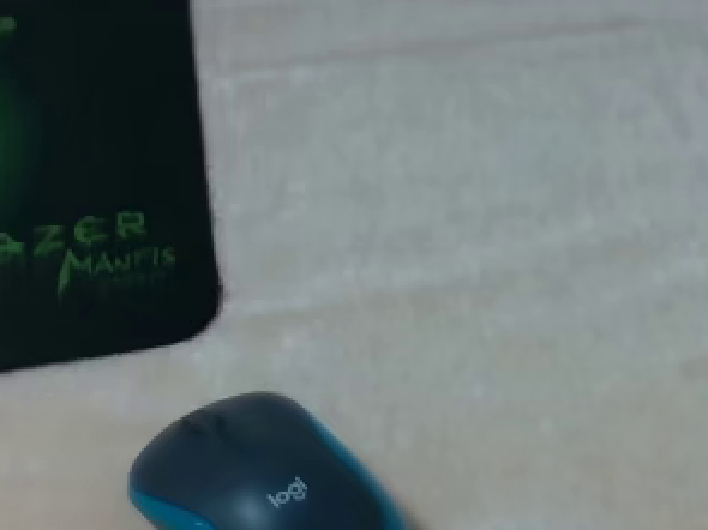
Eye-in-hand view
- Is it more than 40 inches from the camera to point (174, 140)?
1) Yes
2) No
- 2
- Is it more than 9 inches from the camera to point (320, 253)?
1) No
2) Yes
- 2
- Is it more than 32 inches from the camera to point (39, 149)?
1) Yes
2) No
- 2
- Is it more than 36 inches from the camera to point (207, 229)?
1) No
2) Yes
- 1
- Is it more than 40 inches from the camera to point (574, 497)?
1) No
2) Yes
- 1
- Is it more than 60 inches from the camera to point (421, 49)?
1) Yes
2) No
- 2
